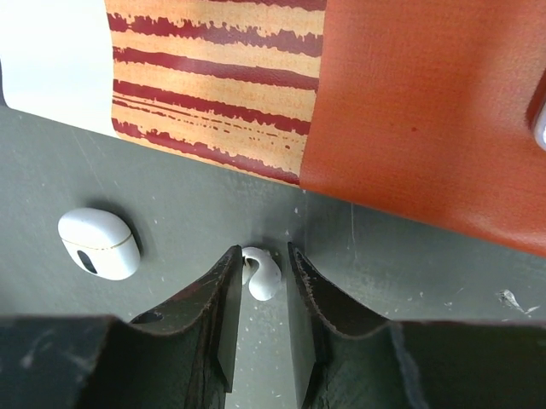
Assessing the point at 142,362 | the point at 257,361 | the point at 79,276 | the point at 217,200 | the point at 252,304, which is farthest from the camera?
the point at 79,276

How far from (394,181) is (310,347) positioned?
60mm

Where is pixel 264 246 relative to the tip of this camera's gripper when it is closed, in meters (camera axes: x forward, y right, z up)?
(0.009, 0.000, 0.002)

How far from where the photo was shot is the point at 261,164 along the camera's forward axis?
0.396 feet

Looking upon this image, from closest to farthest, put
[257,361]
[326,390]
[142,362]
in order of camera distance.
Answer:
[142,362] < [326,390] < [257,361]

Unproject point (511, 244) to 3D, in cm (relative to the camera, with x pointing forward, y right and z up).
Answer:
(9.7, 7.0, -1.1)

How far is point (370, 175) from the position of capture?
0.354 feet

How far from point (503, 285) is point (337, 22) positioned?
0.102 meters

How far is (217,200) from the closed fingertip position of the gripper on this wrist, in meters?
0.033

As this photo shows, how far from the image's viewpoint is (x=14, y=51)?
169 millimetres

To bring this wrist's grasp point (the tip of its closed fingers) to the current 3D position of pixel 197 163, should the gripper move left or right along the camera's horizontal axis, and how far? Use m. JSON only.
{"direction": "left", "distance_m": 0.031}

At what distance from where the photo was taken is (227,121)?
122 millimetres

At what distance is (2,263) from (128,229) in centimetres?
26.8

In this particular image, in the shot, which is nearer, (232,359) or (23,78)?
(232,359)

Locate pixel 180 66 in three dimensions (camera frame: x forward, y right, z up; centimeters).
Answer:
(12.4, -3.5, 5.3)

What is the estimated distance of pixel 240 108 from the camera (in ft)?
0.391

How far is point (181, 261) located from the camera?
197mm

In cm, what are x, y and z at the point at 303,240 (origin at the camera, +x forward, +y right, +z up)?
(14.5, 1.3, -1.4)

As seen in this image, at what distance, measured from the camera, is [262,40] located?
106 mm

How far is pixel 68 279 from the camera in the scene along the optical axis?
0.295m

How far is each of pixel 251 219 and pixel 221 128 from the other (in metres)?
0.047

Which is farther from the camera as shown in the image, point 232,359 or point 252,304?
point 252,304

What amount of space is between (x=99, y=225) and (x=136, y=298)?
0.281 ft

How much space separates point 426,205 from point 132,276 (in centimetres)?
20.2

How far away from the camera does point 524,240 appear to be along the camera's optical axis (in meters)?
0.094

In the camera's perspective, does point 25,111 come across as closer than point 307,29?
No

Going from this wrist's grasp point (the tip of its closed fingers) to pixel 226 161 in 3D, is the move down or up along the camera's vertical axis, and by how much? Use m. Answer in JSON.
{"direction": "up", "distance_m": 0.038}
